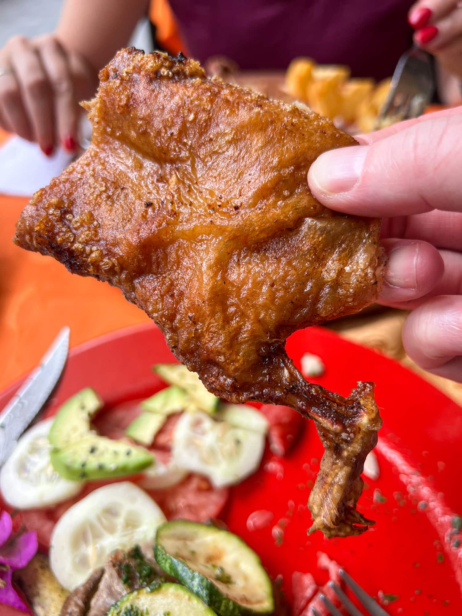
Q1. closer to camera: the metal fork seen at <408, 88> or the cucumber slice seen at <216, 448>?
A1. The cucumber slice, it seems.

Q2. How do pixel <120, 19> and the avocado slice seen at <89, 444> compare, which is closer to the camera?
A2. I'd say the avocado slice seen at <89, 444>.

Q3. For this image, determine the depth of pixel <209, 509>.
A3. Around 297 mm.

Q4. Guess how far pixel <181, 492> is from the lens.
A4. Somewhere near 305 mm.

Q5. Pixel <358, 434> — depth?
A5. Approximately 213 mm.

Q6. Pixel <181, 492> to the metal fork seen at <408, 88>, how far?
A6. Around 302 mm, point to point.

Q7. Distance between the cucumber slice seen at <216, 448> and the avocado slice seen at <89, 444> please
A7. Approximately 62 mm.

